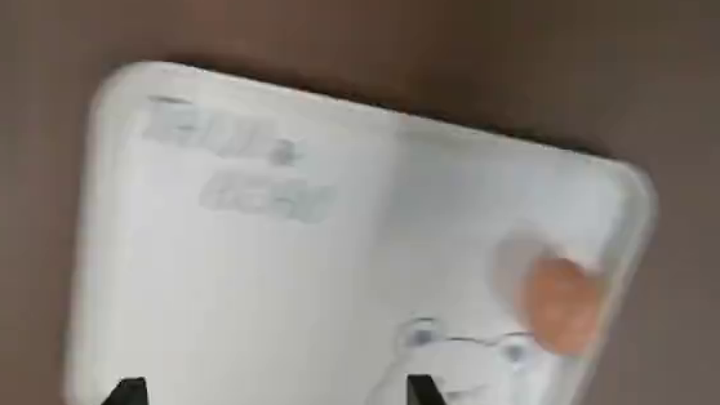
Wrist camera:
Input: If only the right half of the picture were blacked out, would the egg located at (559, 301) be mostly blacked out too?
Output: Yes
Input: Seen from the wrist camera, if the arm fetches the egg located at (559, 301) and brings it back to the gripper's starting point, is the trip back a move to the left?
Output: Yes
